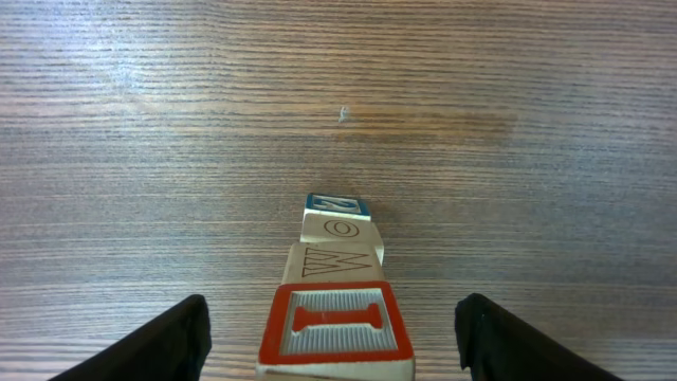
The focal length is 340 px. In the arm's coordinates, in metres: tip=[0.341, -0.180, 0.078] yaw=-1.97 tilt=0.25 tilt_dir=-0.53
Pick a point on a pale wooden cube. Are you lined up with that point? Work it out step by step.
Pale wooden cube: at (325, 228)
Where the gripper would land: (332, 221)
Offset right in the image ≈ -0.003 m
Offset up in the image ≈ 0.011 m (measured in the arm's xy plane; from this camera angle, the point appears below the landing spot)
Image right, in the arm's axes = (cos(yaw), sin(yaw)) = (cos(-1.97), sin(-1.97)) = (-0.389, -0.921)
Image up, in the arm's axes = (-sin(yaw), cos(yaw)) = (0.921, -0.389)
Move = offset right * image right + offset up * image up = -0.003 * (-0.389, -0.921) + 0.011 * (0.921, -0.389) = (0.011, -0.002) m
Target = tip + move = (0.341, -0.180) + (0.011, -0.002) = (0.352, -0.182) m
Distance to move = sqrt(0.011^2 + (-0.002)^2) = 0.011 m
Lined up (within 0.02 m)? 0.011 < 0.02, so yes
